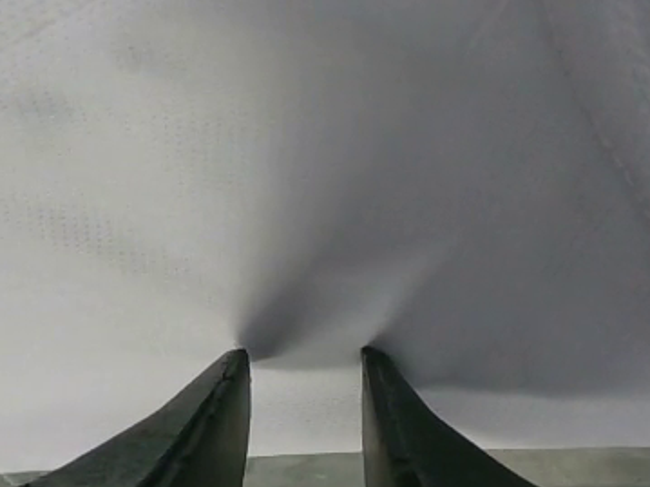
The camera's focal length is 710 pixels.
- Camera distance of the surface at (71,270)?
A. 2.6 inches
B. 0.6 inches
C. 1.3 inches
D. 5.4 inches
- D.
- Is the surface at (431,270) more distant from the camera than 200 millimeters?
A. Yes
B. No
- B.
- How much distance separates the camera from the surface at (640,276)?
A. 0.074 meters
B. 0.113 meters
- B.
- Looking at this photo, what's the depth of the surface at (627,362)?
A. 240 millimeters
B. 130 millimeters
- B.
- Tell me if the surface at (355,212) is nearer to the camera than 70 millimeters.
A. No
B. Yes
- A.
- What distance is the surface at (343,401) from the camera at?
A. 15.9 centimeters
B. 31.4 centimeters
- A.
